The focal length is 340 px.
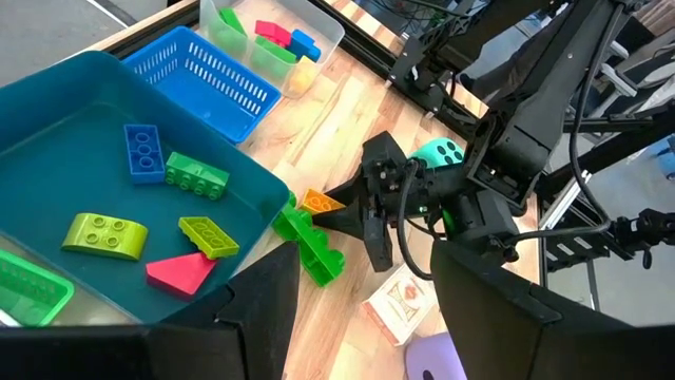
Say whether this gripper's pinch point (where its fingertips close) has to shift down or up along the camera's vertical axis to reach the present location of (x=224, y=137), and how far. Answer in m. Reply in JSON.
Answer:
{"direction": "up", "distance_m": 0.082}

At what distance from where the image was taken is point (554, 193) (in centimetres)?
72.2

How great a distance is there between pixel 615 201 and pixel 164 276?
138.16 inches

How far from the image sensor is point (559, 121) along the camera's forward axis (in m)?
0.335

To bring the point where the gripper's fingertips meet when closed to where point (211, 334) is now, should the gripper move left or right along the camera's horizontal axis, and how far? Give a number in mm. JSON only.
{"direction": "left", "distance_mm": 27}

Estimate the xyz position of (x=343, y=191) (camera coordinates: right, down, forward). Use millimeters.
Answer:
(5, -2, 444)

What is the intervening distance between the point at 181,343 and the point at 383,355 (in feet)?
1.341

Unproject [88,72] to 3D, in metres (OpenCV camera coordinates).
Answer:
(-0.261, -0.125, 0.351)

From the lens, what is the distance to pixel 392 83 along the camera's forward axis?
0.672 meters

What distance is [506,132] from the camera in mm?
324

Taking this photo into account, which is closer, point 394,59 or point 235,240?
point 235,240

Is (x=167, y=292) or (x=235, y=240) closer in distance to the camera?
(x=167, y=292)

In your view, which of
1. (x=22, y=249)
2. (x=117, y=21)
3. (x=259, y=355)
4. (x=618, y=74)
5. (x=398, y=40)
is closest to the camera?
(x=259, y=355)

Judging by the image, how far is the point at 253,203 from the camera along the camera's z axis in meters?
0.410

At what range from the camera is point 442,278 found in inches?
3.80

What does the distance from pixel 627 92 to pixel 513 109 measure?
2.158 m

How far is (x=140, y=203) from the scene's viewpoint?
0.355 metres

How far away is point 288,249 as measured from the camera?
0.094 meters

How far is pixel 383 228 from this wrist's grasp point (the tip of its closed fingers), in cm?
25.1

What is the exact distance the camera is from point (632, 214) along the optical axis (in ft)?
9.299

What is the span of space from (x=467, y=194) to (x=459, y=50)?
1.153 feet

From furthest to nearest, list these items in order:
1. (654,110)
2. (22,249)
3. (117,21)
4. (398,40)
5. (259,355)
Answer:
(117,21) → (398,40) → (654,110) → (22,249) → (259,355)

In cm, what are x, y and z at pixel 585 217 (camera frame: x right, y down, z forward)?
(55.1, 5.6, 75.7)

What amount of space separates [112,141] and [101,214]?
88 millimetres

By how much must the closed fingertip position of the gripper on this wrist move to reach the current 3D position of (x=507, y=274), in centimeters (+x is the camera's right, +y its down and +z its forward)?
(2.8, 0.0, -3.2)

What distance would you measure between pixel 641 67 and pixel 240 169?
2.530 meters

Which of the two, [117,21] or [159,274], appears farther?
[117,21]
